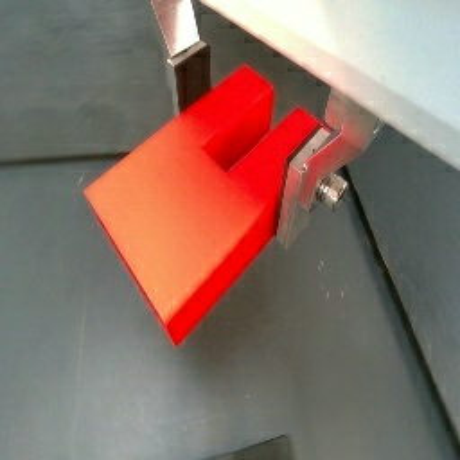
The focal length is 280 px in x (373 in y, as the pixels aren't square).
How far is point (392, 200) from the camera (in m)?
0.248
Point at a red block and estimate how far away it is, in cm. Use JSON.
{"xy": [193, 207], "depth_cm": 12.2}
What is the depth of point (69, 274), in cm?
22.6
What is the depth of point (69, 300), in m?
0.217
